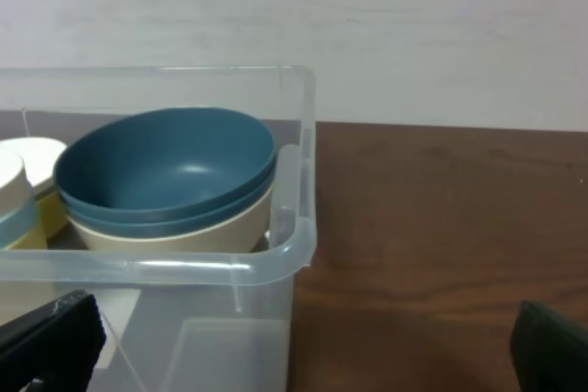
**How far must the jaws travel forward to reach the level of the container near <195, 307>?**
72 mm

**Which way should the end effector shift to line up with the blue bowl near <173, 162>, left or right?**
Left

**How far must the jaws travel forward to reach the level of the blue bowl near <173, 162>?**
299 mm

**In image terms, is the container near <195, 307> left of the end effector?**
Yes

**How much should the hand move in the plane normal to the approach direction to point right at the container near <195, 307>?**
Left: 45 mm; down: 57 mm

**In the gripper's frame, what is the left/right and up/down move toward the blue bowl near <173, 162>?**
Left: 121 mm; down: 86 mm

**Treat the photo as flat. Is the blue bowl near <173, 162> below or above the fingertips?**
Above

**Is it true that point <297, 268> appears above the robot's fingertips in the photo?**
Yes

